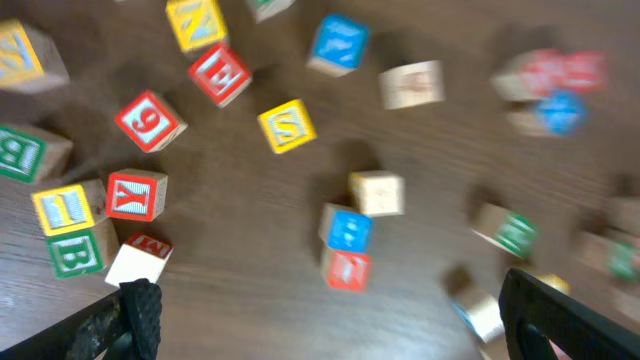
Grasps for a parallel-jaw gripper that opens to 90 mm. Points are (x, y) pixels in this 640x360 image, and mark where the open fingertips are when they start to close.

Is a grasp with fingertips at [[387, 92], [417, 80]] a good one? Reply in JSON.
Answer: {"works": false, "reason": "too_narrow"}

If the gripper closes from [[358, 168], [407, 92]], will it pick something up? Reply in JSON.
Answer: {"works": false, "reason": "finger_hits_object"}

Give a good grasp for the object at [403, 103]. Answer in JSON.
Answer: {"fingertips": [[394, 49], [406, 127]]}

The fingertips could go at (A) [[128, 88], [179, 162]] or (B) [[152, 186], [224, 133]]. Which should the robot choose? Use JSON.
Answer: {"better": "A", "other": "misses"}

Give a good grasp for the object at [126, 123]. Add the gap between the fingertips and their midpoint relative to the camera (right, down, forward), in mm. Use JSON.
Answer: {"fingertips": [[130, 147], [186, 99]], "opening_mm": 54, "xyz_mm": [-119, -42, 238]}

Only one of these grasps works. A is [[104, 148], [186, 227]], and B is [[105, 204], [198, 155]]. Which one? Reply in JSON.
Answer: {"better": "A", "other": "blocked"}

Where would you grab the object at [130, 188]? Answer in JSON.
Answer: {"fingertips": [[140, 159], [140, 222]]}

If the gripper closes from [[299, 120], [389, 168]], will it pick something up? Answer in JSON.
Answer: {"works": false, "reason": "finger_hits_object"}

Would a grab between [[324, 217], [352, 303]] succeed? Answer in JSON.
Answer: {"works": false, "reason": "finger_hits_object"}

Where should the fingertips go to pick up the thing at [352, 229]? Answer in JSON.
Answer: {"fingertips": [[311, 207], [371, 230]]}

